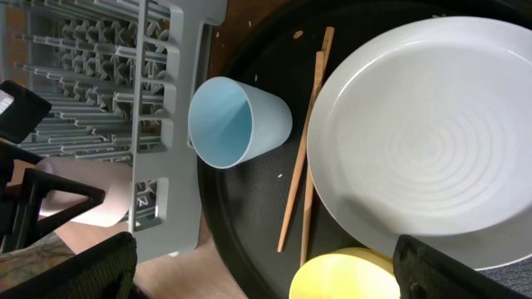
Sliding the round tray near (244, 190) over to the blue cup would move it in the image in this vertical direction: up.
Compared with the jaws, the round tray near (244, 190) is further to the left in the image.
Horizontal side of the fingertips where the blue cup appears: left
